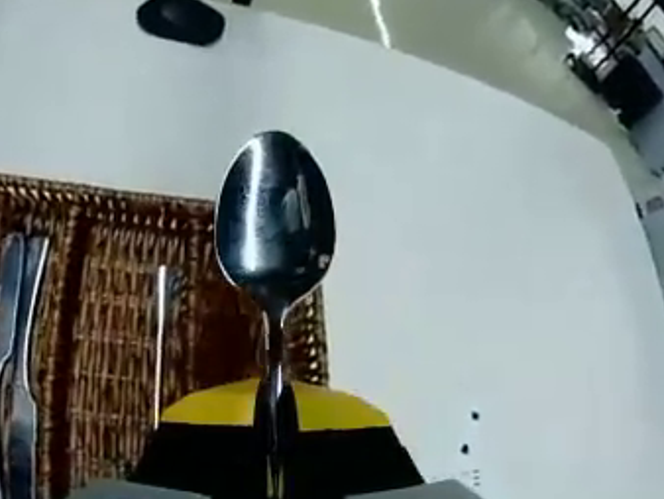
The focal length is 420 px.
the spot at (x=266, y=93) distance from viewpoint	40.1 centimeters
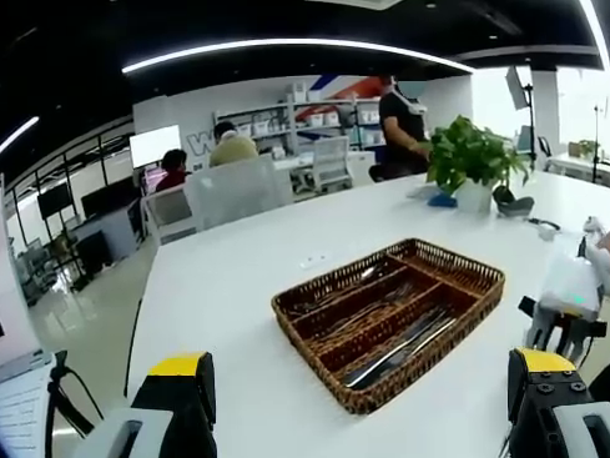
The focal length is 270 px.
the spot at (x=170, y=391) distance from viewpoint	7.5 centimeters
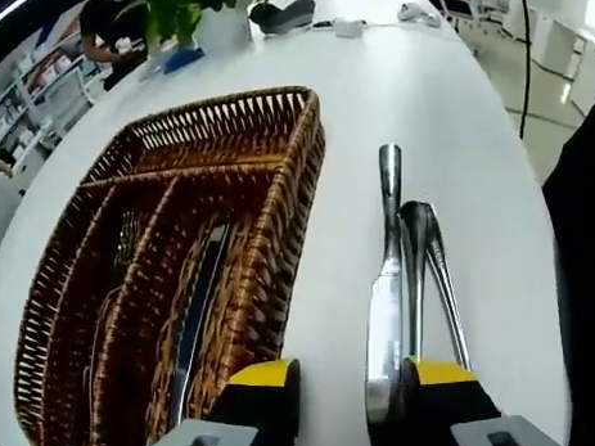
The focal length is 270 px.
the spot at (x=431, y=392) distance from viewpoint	6.8 centimeters
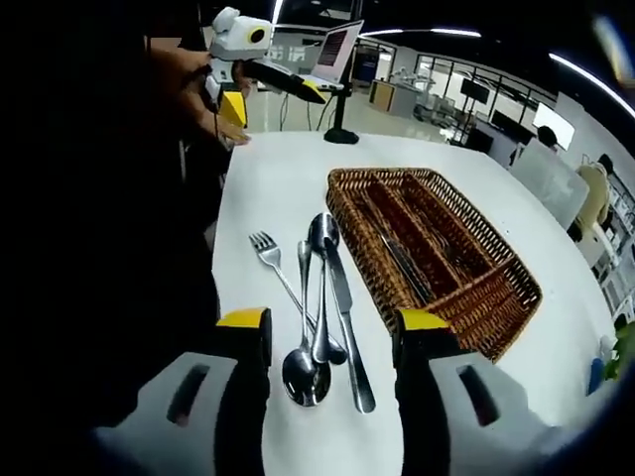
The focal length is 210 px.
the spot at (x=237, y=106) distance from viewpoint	17.6 centimeters
